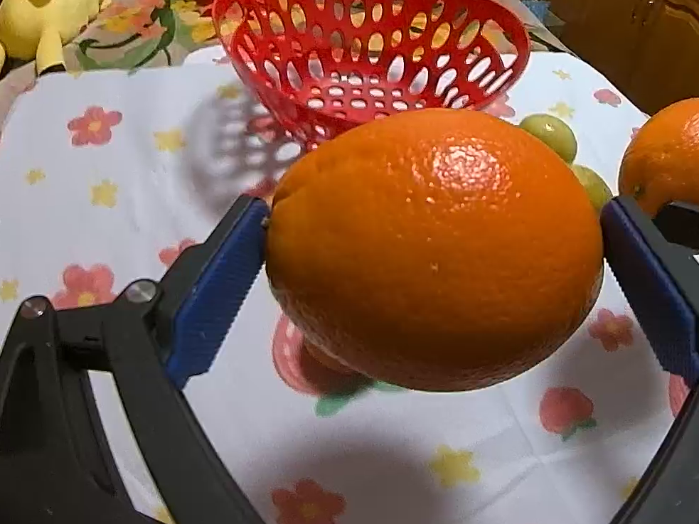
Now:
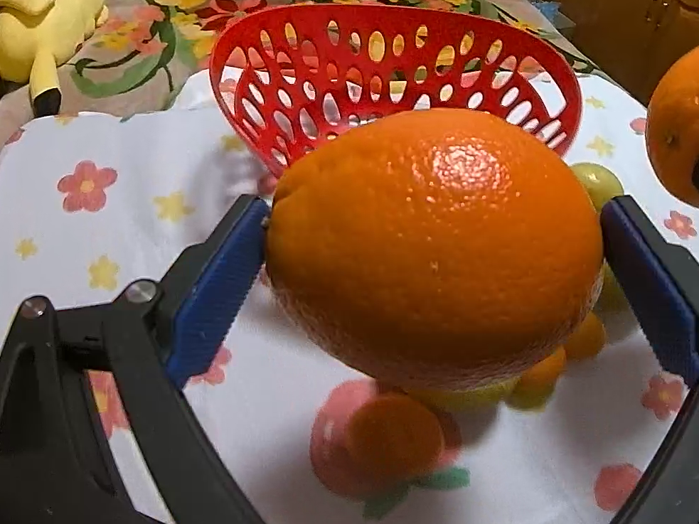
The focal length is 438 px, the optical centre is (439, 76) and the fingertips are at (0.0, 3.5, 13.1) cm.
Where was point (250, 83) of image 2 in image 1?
[245, 34]
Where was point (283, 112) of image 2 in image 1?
[272, 63]
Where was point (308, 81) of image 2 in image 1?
[295, 39]
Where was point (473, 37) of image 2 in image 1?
[443, 5]
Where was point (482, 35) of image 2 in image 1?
[451, 4]
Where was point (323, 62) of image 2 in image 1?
[310, 24]
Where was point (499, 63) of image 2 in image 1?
[464, 27]
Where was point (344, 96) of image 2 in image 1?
[327, 55]
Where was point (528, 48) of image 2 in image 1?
[492, 14]
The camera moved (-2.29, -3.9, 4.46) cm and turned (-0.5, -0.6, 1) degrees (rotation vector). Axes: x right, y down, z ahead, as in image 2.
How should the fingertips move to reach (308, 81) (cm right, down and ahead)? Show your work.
In image 1: (295, 39)
Lens distortion: small
Without the rotation = (295, 39) rotated by (0.5, 0.6, -1) degrees = (299, 38)
Disparity in y = 38 - 81 = -43 px
Pixels from centre = 38 - 76 = -38 px
Depth = (focal length * move down - pixels from centre * move ahead) / disparity = (438 * (-3.9) - (-38) * 4.46) / (-43) = (-1708.2 - (-169.48)) / (-43) = -1538.72 / (-43) = 35.8 cm
Right of the camera ≈ -11.0 cm
Down from the camera ≈ 0.4 cm
Offset = (right, down, depth) - fingertips = (-11.0, 0.4, 35.8) - (0.0, 3.5, 13.1) = (-11.0, -3.1, 22.7) cm
Between the fingers? no
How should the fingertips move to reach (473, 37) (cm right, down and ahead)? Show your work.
In image 1: (443, 5)
Lens distortion: small
Without the rotation = (443, 5) rotated by (0.5, 0.6, -1) degrees = (446, 1)
Disparity in y = 1 - 37 = -36 px
Pixels from centre = 1 - 76 = -75 px
Depth = (focal length * move down - pixels from centre * move ahead) / disparity = (438 * (-3.9) - (-75) * 4.46) / (-36) = (-1708.2 - (-334.5)) / (-36) = -1373.7 / (-36) = 38.2 cm
Right of the camera ≈ 3.1 cm
Down from the camera ≈ -3.5 cm
Offset = (right, down, depth) - fingertips = (3.1, -3.5, 38.2) - (0.0, 3.5, 13.1) = (3.1, -7.0, 25.1) cm
Between the fingers? no
